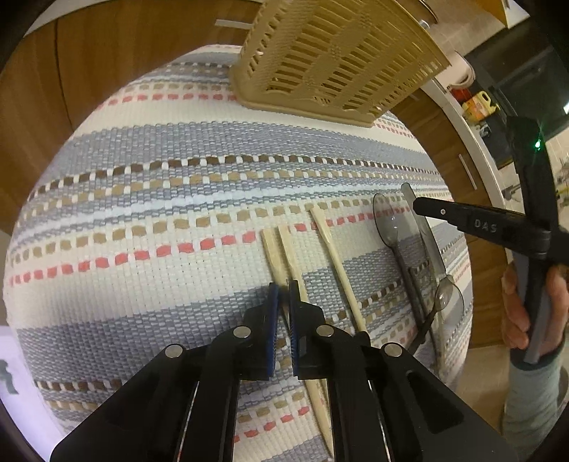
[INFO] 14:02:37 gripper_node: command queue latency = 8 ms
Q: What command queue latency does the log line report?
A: The reported command queue latency is 8 ms.
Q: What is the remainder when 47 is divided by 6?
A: The remainder is 5.
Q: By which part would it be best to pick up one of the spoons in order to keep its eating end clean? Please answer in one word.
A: Handle
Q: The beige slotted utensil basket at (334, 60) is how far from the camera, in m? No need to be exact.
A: 0.13
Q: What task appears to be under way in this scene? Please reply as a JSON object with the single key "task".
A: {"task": "picking up utensils with handheld grippers"}
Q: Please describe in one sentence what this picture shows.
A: A dark gripper reaches over a striped woven mat on which chopsticks, spoons and a slotted beige container are placed, while a person's hand holds another dark device at the right.
